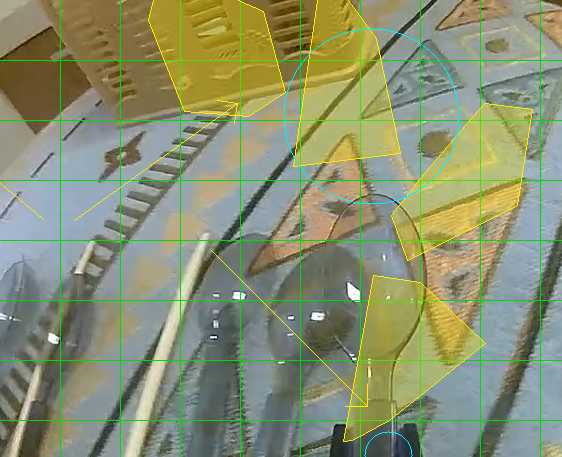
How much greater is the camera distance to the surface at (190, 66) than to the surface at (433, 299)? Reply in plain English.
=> Depth difference is 0.121 m.
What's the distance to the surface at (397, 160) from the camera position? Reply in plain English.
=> That's 0.207 m.
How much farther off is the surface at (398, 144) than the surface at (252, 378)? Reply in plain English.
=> 0.052 m, approximately.
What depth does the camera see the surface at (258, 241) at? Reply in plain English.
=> The surface at (258, 241) sits about 0.203 m away.
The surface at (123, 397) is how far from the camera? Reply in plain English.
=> It's about 0.177 m away.
